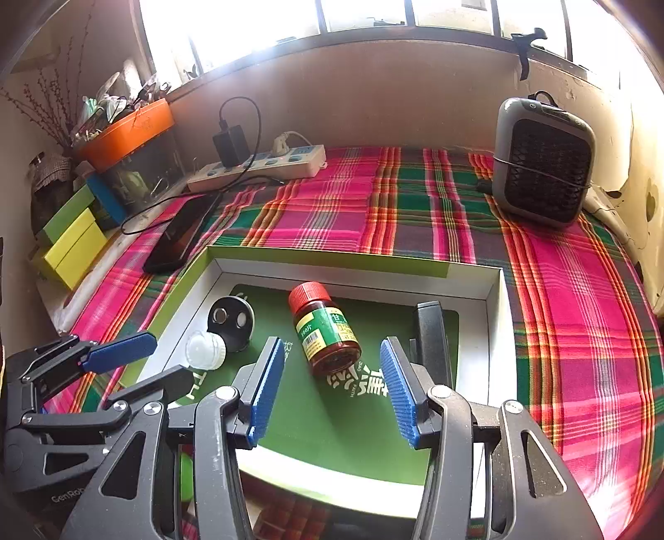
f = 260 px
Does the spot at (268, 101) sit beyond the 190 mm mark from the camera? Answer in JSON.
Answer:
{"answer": true}
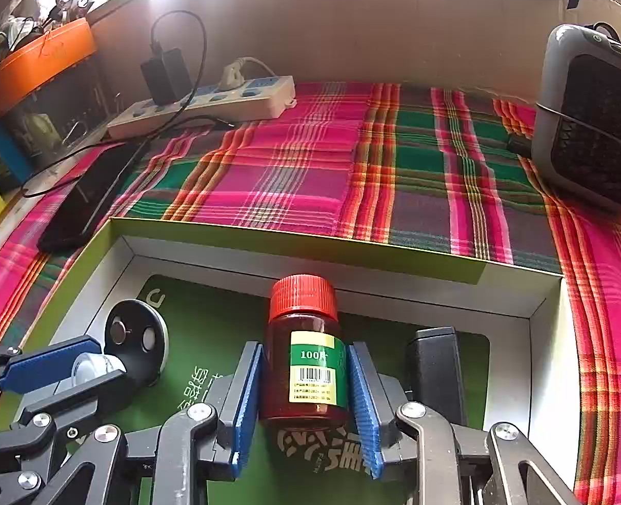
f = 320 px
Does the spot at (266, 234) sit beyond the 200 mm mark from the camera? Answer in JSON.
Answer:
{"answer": false}
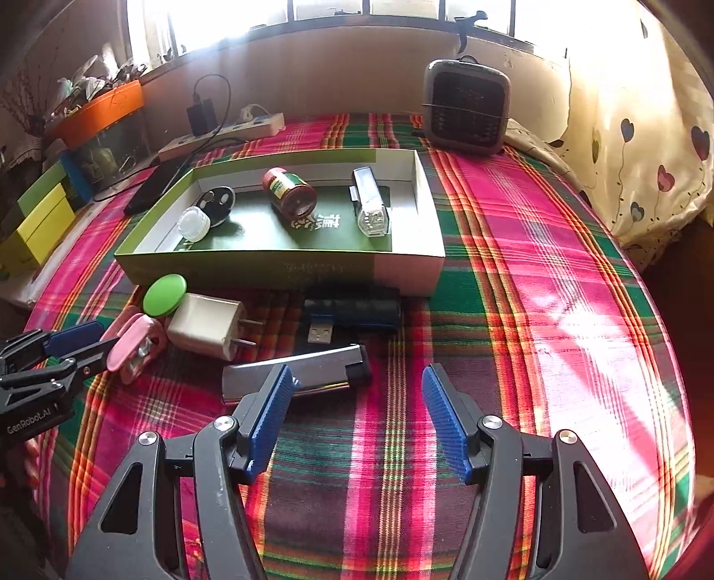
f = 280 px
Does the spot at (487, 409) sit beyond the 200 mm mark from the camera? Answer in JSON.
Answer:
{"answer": false}
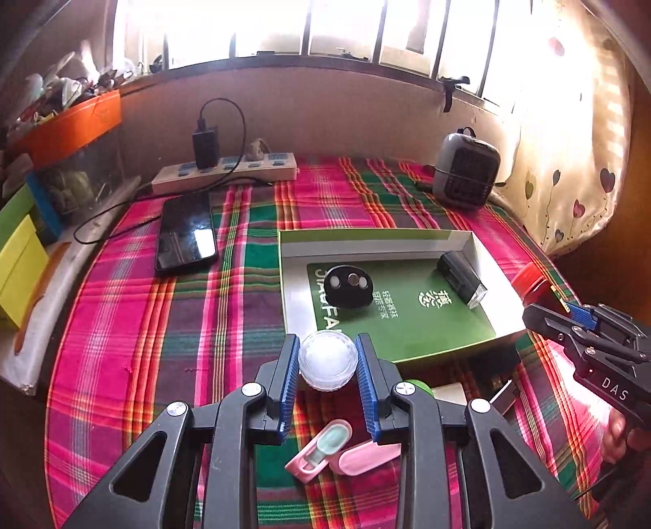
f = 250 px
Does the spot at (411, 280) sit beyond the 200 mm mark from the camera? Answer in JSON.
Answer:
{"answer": true}
